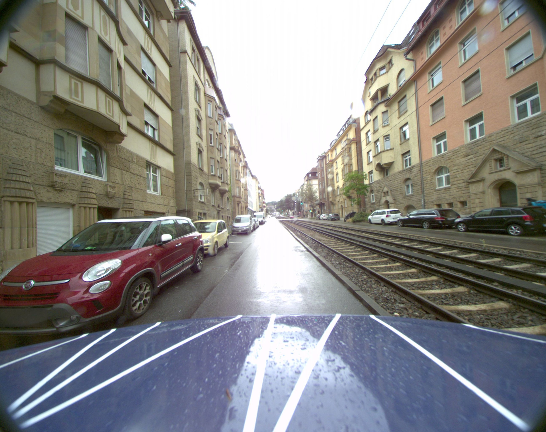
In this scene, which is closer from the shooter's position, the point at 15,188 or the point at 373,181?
the point at 15,188

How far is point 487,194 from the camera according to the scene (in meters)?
14.4

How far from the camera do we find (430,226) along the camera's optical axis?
14119 millimetres

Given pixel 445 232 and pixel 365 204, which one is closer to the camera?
pixel 445 232

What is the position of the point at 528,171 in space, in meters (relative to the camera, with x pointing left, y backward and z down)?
(-15.67, -11.81, -2.85)

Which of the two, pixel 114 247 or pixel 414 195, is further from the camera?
pixel 414 195

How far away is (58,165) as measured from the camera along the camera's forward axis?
653 centimetres

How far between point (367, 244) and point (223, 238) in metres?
7.08

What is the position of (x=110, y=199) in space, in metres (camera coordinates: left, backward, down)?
(6.81, -7.98, -0.78)

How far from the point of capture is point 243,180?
152ft

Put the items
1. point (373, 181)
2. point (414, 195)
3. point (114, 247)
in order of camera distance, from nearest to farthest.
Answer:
1. point (114, 247)
2. point (414, 195)
3. point (373, 181)

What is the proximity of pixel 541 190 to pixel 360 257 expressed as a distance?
44.8 feet

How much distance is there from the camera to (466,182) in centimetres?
1581

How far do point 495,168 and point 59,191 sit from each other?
79.4 feet

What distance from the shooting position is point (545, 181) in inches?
446

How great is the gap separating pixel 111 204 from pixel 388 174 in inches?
1212

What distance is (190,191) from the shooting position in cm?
1633

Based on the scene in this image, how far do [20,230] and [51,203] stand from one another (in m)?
1.18

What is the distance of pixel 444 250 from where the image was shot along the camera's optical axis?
762 cm

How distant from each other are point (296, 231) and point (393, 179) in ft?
53.1

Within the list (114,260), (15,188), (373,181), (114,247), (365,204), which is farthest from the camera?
(365,204)

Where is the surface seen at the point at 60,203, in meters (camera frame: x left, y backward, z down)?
(6.86, -6.16, -0.48)

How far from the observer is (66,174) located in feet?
21.6
